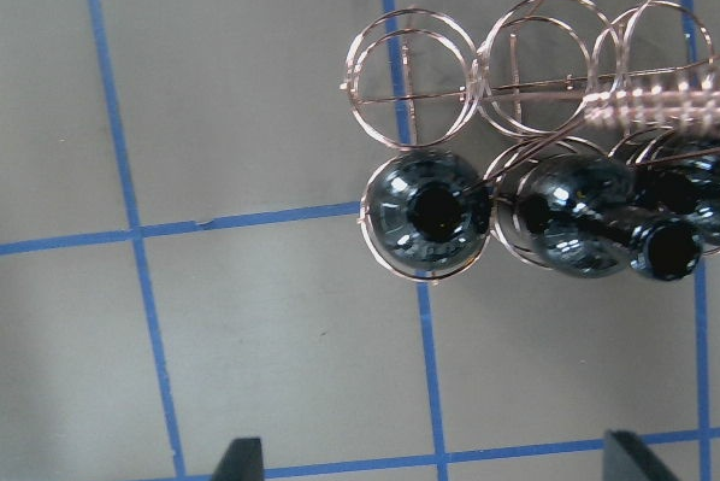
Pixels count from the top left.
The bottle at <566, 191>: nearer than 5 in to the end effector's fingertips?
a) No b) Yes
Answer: a
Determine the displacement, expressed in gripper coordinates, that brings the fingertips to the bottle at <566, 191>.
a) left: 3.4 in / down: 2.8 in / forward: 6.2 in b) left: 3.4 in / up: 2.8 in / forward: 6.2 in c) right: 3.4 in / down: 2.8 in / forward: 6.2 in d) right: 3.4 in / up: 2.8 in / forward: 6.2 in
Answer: d
